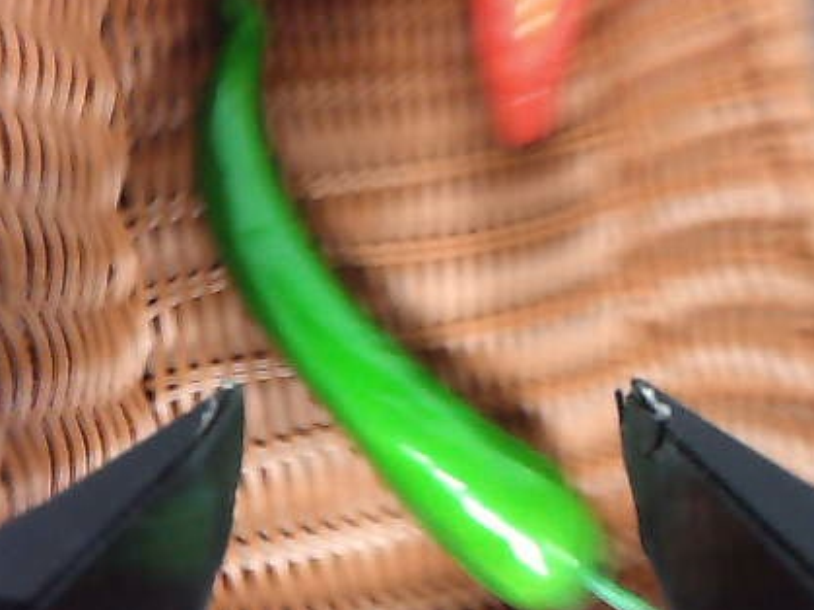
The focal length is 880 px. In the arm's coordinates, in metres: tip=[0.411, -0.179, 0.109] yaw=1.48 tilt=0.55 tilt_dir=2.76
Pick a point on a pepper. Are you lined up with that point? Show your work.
Pepper: pixel (366, 372)
Going straight down, the gripper lands at: (386, 401)
Offset right in the image ≈ -0.005 m
Offset up in the image ≈ 0.006 m
Image right, in the arm's axes = (cos(yaw), sin(yaw)) = (cos(1.48), sin(1.48)) = (0.091, 0.996)
Image up, in the arm's axes = (-sin(yaw), cos(yaw)) = (-0.996, 0.091)
Move = offset right * image right + offset up * image up = -0.005 * (0.091, 0.996) + 0.006 * (-0.996, 0.091) = (-0.006, -0.004) m
New position = tip + move = (0.411, -0.179) + (-0.006, -0.004) = (0.405, -0.183) m
Length of the move = sqrt((-0.006)^2 + (-0.004)^2) = 0.007 m
Lined up (within 0.02 m)? 0.007 < 0.02, so yes
